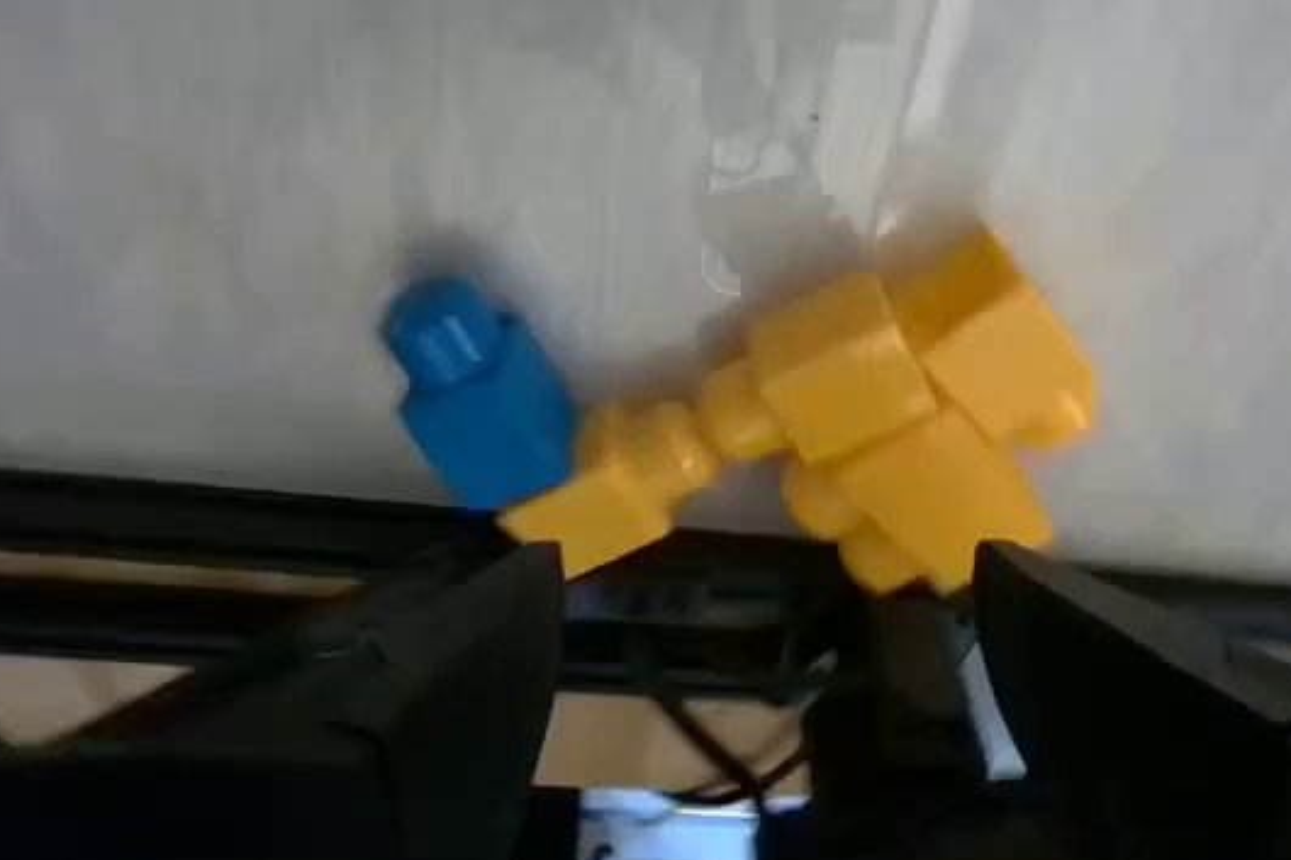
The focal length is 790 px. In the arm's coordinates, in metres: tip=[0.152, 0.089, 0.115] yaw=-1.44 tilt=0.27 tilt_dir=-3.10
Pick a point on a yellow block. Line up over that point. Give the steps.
Yellow block: at (834, 366)
Spot straight below the gripper: (752, 238)
Offset right in the picture ≈ 0.021 m
Offset up in the picture ≈ -0.023 m
Picture right, in the arm's axes = (cos(yaw), sin(yaw)) = (cos(-1.44), sin(-1.44)) = (0.130, -0.991)
Picture up, in the arm's axes = (-sin(yaw), cos(yaw)) = (0.991, 0.130)
Move = offset right × picture right + offset up × picture up = 0.021 × (0.130, -0.991) + (-0.023) × (0.991, 0.130) = (-0.020, -0.024) m
Goal = tip + move = (0.152, 0.089) + (-0.020, -0.024) = (0.132, 0.065) m
Distance to move = √((-0.020)² + (-0.024)²) = 0.031 m
Lined up before the move (within 0.02 m)? 0.031 ≥ 0.02, so no
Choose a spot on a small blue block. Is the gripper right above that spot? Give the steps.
Small blue block: at (488, 412)
Spot straight below the gripper: (752, 238)
Offset right in the picture ≈ -0.068 m
Offset up in the picture ≈ -0.037 m
Picture right, in the arm's axes = (cos(yaw), sin(yaw)) = (cos(-1.44), sin(-1.44)) = (0.130, -0.991)
Picture up, in the arm's axes = (-sin(yaw), cos(yaw)) = (0.991, 0.130)
Move = offset right × picture right + offset up × picture up = -0.068 × (0.130, -0.991) + (-0.037) × (0.991, 0.130) = (-0.046, 0.063) m
Goal = tip + move = (0.152, 0.089) + (-0.046, 0.063) = (0.106, 0.152) m
Distance to move = √((-0.046)² + 0.063²) = 0.078 m
Lined up (within 0.02 m)? 0.078 ≥ 0.02, so no
